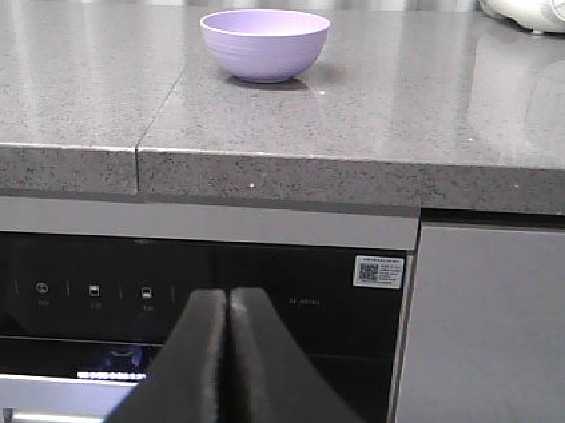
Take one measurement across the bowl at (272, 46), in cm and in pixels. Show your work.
Physical span: about 11.6 cm
Opposite edges: (206, 46), (322, 46)
Span in the image = 322 - 206 = 116 px
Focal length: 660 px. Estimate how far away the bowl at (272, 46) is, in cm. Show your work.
Distance = focal length * physical span / span in the image = 660 * 11.6 / 116 = 66.0 cm
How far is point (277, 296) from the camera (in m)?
0.581
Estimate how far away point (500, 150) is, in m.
0.519
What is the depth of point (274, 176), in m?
0.514
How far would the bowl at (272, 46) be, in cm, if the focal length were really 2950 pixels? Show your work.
Distance = focal length * physical span / span in the image = 2950 * 11.6 / 116 = 295.0 cm
